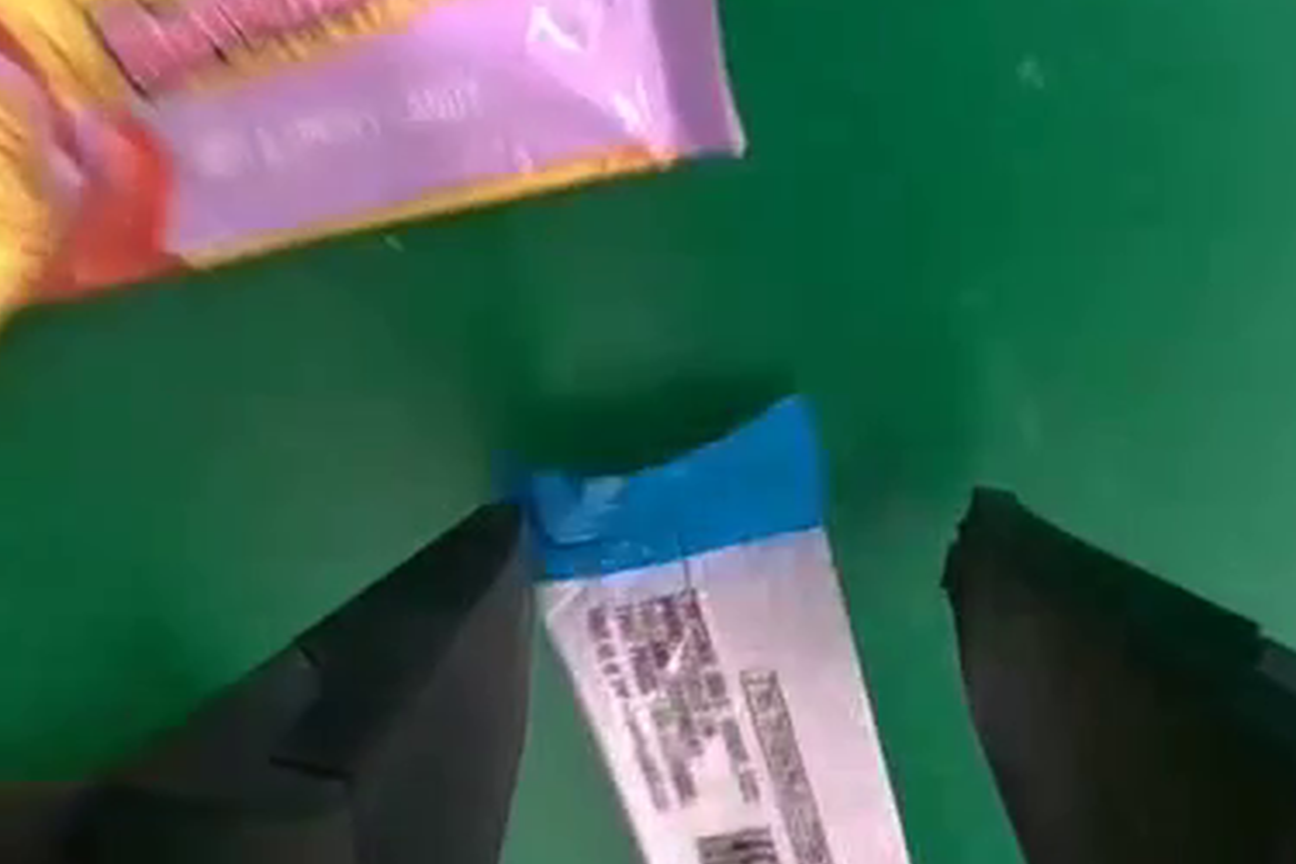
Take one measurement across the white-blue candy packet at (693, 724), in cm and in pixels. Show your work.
Actual size ~ 2.9 cm
Endpoints: (599, 746), (862, 686)
Size in pixels = sqrt((862 - 599)**2 + (746 - 686)**2) = 270 px
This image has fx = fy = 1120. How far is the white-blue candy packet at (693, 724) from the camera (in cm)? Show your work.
Distance = focal length * actual size / size in pixels = 1120 * 2.9 / 270 = 12.0 cm
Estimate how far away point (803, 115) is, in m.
0.10
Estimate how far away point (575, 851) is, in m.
0.13
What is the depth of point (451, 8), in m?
0.09
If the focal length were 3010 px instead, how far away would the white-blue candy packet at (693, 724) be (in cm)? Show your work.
Distance = focal length * actual size / size in pixels = 3010 * 2.9 / 270 = 32.3 cm
